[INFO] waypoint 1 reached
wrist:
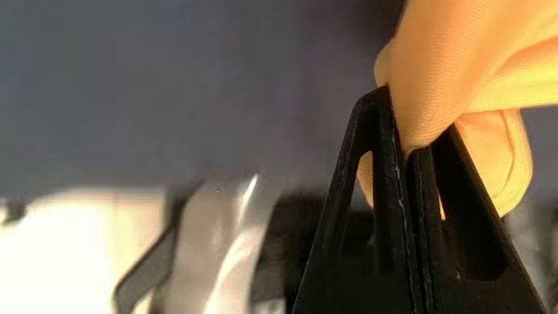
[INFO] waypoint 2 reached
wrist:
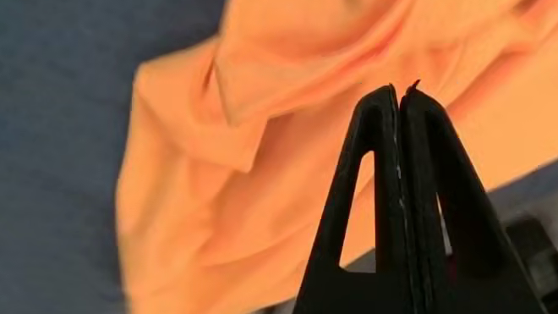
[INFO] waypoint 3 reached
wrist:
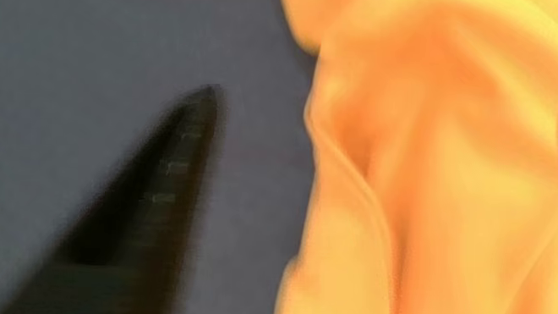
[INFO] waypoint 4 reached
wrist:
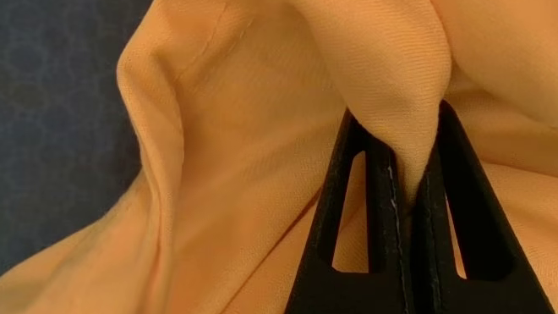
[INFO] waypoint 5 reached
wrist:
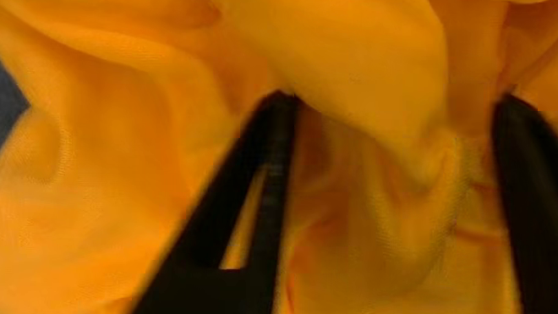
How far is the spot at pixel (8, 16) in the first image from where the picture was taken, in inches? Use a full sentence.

The spot at pixel (8, 16) in the first image lies at roughly 4.9 inches from the camera.

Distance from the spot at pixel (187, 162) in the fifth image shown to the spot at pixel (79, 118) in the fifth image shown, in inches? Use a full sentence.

In the real scene, the spot at pixel (79, 118) in the fifth image shown and the spot at pixel (187, 162) in the fifth image shown are separated by 1.2 inches, point to point.

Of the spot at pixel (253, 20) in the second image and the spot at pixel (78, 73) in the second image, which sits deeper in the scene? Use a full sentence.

Of the spot at pixel (253, 20) in the second image and the spot at pixel (78, 73) in the second image, the more distant from the viewpoint is the spot at pixel (78, 73) in the second image.

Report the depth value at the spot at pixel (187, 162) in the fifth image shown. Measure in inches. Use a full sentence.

From the lens, the spot at pixel (187, 162) in the fifth image shown is about 6.3 inches away.

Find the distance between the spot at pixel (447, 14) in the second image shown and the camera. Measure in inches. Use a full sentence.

The camera sees the spot at pixel (447, 14) in the second image shown at a depth of 7.9 inches.

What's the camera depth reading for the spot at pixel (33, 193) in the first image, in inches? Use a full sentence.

Seen from the camera, the spot at pixel (33, 193) in the first image lies at a depth of 6.2 inches.

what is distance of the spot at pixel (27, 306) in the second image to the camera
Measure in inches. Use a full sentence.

The camera depth at the spot at pixel (27, 306) in the second image is 9.5 inches.

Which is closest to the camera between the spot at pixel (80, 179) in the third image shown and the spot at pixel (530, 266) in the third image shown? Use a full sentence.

Weighing the spot at pixel (80, 179) in the third image shown against the spot at pixel (530, 266) in the third image shown for camera distance, the nearer is the spot at pixel (530, 266) in the third image shown.

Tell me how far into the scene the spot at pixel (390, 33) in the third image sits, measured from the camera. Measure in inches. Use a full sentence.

The camera's distance to the spot at pixel (390, 33) in the third image comes out to 7.4 inches.

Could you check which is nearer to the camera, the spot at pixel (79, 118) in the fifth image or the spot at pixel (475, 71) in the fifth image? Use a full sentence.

Comparing how far the spot at pixel (79, 118) in the fifth image and the spot at pixel (475, 71) in the fifth image are from the camera, the nearer is the spot at pixel (475, 71) in the fifth image.

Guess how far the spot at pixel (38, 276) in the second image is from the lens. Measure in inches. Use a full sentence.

The spot at pixel (38, 276) in the second image appears at a camera distance of 9.3 inches.

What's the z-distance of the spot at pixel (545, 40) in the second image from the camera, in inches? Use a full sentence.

Relative to the camera, the spot at pixel (545, 40) in the second image sits at a depth of 8.5 inches.

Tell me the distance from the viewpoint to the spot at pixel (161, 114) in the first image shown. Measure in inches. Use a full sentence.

In camera coordinates, the spot at pixel (161, 114) in the first image shown has a depth of 5.8 inches.

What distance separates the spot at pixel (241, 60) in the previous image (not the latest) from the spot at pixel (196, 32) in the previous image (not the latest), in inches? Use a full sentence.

Measured in 3D, the distance from the spot at pixel (241, 60) in the previous image (not the latest) to the spot at pixel (196, 32) in the previous image (not the latest) is 0.4 inches.

